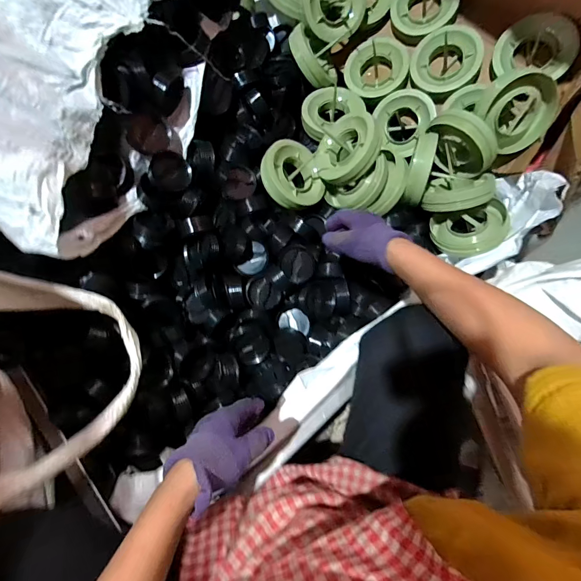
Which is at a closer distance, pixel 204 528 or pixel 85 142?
pixel 204 528

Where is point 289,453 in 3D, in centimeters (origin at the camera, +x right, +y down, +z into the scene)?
(-0.1, 23.9, 50.4)

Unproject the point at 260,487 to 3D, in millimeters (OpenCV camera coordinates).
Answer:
(-42, 277, 482)

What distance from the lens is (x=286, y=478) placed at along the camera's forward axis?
1.618ft

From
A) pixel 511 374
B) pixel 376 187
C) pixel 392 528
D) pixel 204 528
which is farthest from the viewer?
pixel 376 187

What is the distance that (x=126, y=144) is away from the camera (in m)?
0.568

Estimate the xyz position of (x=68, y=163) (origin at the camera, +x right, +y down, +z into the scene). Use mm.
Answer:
(-306, -175, 475)

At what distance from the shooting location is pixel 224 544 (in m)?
0.396

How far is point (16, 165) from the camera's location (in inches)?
16.73

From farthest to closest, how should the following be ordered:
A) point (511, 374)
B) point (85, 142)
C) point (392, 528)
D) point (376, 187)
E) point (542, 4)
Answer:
point (542, 4), point (376, 187), point (85, 142), point (511, 374), point (392, 528)

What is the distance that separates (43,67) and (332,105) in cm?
49.4

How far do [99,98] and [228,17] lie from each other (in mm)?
297

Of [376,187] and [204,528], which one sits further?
[376,187]

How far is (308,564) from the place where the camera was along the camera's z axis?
27.9 cm

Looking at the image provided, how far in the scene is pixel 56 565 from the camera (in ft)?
1.199

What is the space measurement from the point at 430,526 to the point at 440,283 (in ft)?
0.736

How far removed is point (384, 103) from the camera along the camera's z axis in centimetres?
71.8

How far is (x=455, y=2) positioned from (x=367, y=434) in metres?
0.823

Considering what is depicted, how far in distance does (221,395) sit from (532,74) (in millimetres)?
767

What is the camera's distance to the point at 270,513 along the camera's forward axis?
1.304 ft

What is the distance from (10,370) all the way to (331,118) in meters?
0.746

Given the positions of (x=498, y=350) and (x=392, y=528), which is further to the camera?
(x=498, y=350)

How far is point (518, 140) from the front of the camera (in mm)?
634
